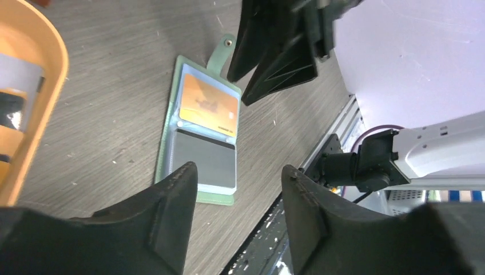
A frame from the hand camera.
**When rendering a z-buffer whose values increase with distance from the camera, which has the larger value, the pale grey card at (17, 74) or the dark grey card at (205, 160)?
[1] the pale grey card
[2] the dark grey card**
[2]

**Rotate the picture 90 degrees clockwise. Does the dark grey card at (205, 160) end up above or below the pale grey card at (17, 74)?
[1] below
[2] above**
[1]

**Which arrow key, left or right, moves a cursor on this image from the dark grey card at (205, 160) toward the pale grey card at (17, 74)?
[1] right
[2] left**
[2]

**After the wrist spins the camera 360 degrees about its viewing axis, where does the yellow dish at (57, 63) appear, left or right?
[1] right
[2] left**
[2]

